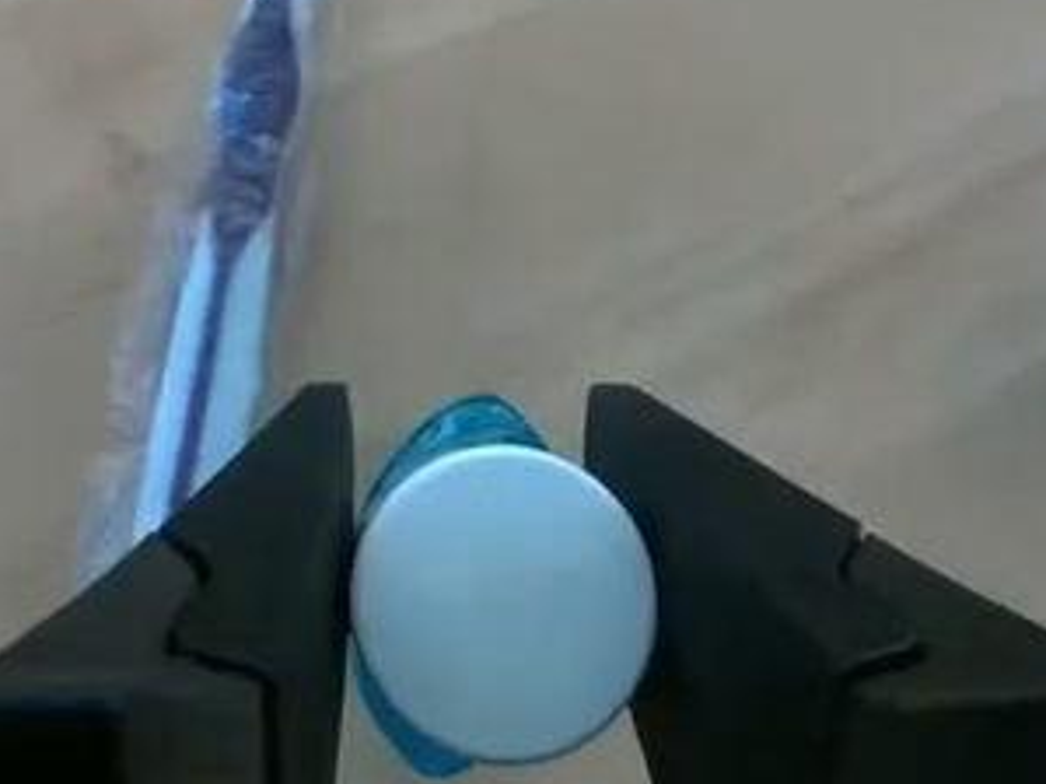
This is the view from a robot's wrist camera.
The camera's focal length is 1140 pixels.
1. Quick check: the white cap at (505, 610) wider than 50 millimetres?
nope
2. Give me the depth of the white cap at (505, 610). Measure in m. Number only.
0.082
